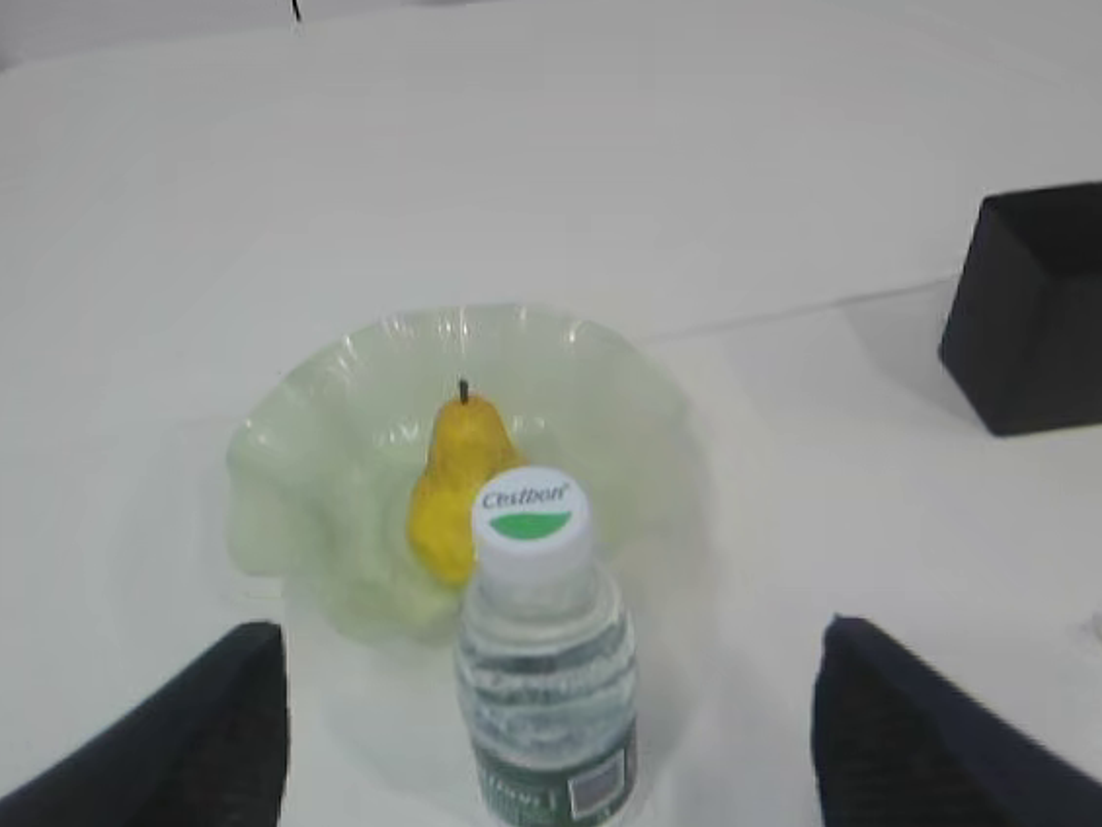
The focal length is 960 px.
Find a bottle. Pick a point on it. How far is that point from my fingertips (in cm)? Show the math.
Where the fingertips would meet: at (550, 689), depth ~ 12.0 cm
Bottle: at (545, 683), depth ~ 27.9 cm
Forward = object depth - fingertip depth = 27.9 - 12.0 = 15.9 cm
Right of the fingertips ~ 0.1 cm
Down from the fingertips ~ 4.0 cm
Distance = sqrt(forward**2 + right**2 + down**2) = sqrt(15.9**2 + 0.1**2 + 4.0**2) = 16.4 cm
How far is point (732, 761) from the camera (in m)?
0.385
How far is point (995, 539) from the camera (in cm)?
45.2
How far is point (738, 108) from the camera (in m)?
0.769
